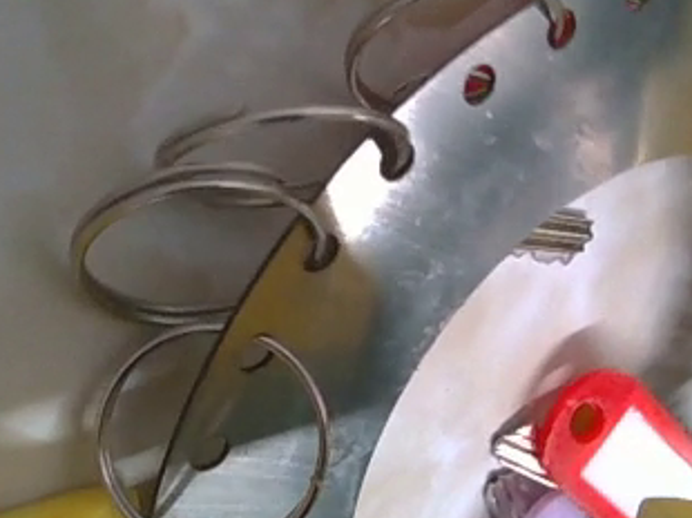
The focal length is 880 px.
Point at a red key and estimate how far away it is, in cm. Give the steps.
Location: (612, 447)
Endpoints: (585, 507), (675, 417)
Apparent size = √((675 − 585)² + (507 − 417)²) = 127 px
True size ≈ 2.2 cm
Distance = focal length × true size / apparent size = 880 × 2.2 / 127 = 15.2 cm
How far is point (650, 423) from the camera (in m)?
0.147
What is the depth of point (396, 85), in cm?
9.9
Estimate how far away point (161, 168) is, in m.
0.084
